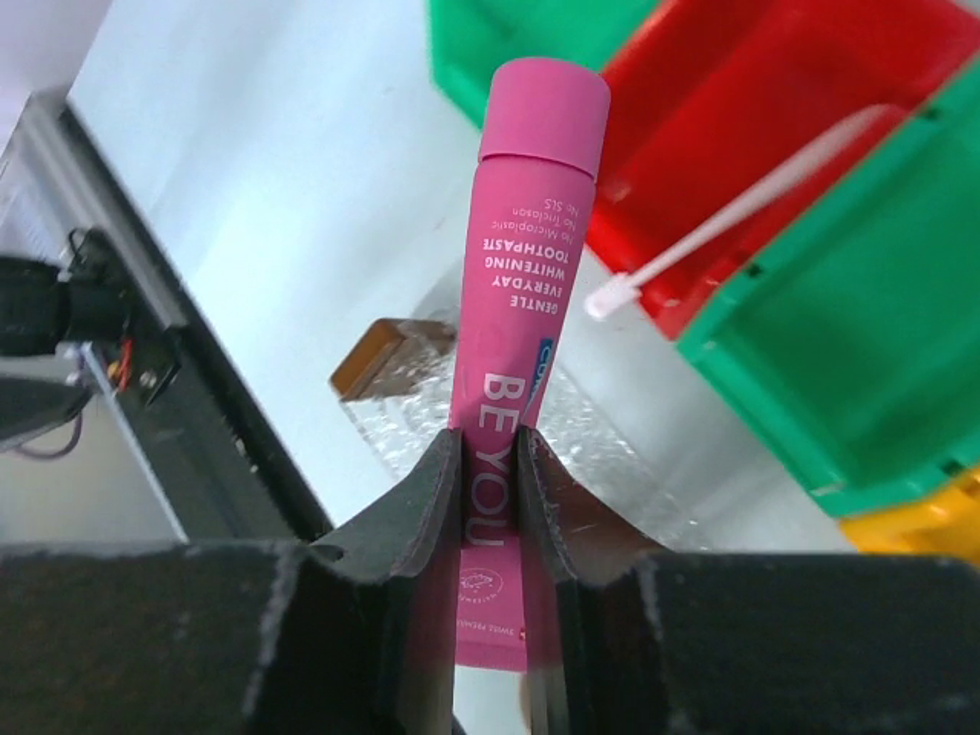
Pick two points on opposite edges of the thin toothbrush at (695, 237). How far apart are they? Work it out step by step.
Physical span ≈ 18.3 cm
Edges: (587, 312), (886, 107)
Apparent span = √((886 − 587)² + (312 − 107)²) = 363 px
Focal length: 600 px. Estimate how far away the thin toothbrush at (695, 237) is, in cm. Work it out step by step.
Depth = focal length × physical span ÷ apparent span = 600 × 18.3 ÷ 363 = 30.2 cm
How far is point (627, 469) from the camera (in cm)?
37.9
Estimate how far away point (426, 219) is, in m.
0.445
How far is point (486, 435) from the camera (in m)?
0.135
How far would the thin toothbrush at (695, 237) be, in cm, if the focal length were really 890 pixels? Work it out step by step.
Depth = focal length × physical span ÷ apparent span = 890 × 18.3 ÷ 363 = 44.9 cm
